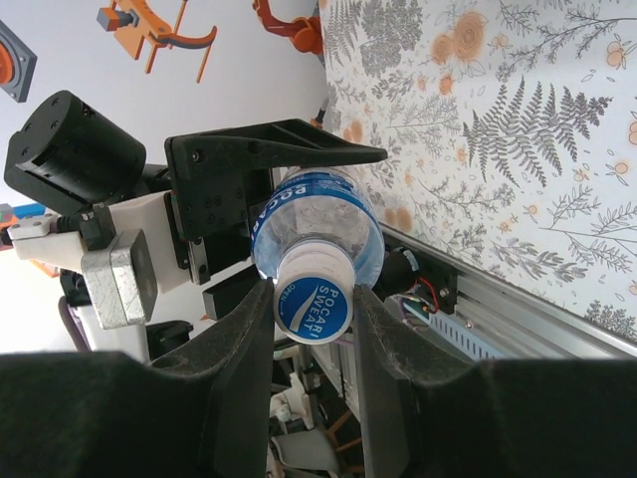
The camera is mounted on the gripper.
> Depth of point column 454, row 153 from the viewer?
18 inches.
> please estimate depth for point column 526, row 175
15 inches.
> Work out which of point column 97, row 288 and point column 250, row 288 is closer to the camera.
Point column 97, row 288.
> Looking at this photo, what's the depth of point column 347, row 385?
42 inches.
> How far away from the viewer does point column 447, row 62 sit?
17 inches.
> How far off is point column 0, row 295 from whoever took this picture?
27 inches.
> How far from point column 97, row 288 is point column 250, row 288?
4 inches.
